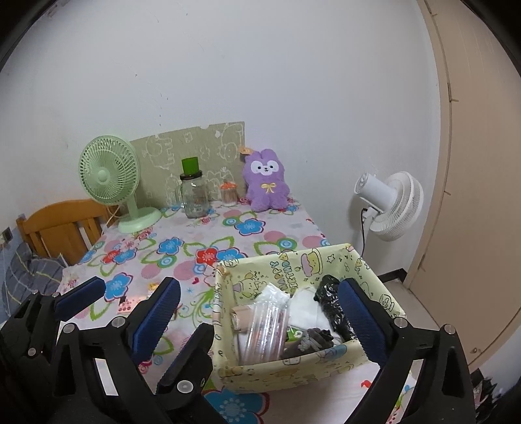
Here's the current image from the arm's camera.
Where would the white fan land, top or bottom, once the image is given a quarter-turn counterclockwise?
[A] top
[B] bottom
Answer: [A] top
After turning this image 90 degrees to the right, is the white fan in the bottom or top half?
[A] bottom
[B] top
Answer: [A] bottom
